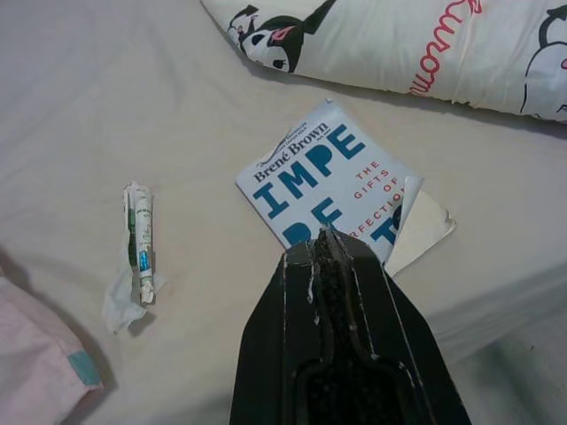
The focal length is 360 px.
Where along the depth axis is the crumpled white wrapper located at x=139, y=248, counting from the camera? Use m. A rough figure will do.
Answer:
It's roughly 0.38 m from the lens.
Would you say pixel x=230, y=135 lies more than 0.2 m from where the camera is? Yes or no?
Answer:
Yes
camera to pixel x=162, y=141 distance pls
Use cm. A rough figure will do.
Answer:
Somewhere near 47 cm.
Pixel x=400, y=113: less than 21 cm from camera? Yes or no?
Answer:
No
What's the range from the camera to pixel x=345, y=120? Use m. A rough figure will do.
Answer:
0.40 m, roughly.
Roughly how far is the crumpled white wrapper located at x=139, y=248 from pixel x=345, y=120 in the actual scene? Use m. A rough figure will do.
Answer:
roughly 0.26 m
